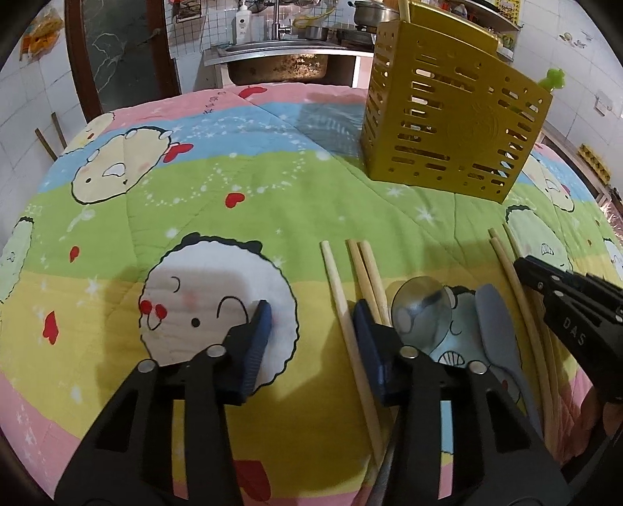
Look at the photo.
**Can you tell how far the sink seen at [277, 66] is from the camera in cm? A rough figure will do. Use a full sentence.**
The camera is separated from the sink seen at [277, 66] by 76cm.

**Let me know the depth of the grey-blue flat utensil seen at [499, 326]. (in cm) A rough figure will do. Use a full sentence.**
Looking through the camera, the grey-blue flat utensil seen at [499, 326] is about 11cm away.

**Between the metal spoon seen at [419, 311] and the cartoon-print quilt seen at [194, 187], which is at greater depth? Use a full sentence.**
Depth comparison of the metal spoon seen at [419, 311] and the cartoon-print quilt seen at [194, 187]: the farther is the cartoon-print quilt.

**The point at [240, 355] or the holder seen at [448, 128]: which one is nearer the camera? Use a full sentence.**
Comparing the point at [240, 355] with the holder seen at [448, 128], the nearer to the camera is the point at [240, 355].

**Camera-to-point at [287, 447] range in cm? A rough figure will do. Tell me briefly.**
Measured from the camera, the point at [287, 447] is 8cm away.

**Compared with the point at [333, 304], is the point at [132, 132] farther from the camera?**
yes

